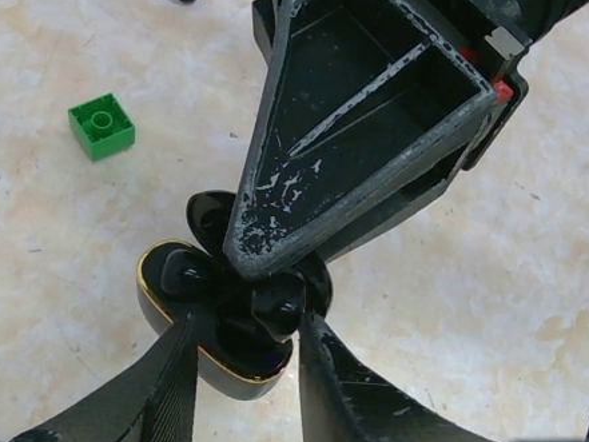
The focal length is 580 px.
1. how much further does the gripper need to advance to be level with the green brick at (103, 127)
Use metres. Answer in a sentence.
The approach-axis offset between the TCP and the green brick at (103, 127) is 0.220 m.
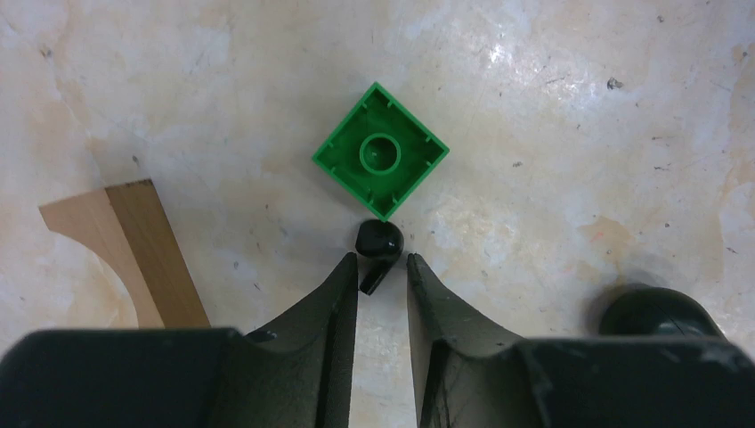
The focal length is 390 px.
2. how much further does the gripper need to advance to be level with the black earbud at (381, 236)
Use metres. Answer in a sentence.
The approach-axis offset between the TCP and the black earbud at (381, 236) is 0.005 m.
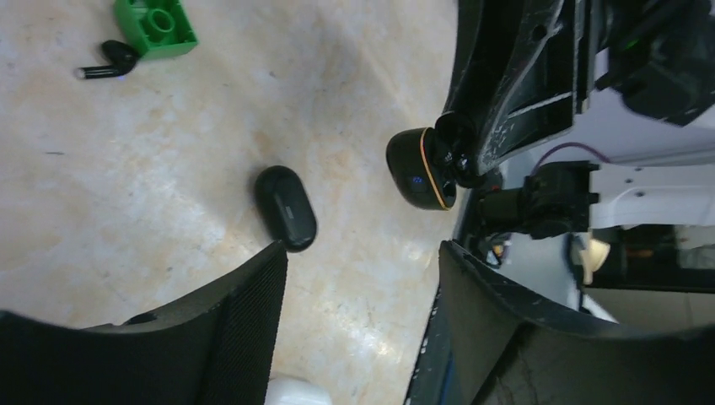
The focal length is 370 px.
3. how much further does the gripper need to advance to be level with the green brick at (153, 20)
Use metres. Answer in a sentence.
The approach-axis offset between the TCP and the green brick at (153, 20) is 0.133 m.
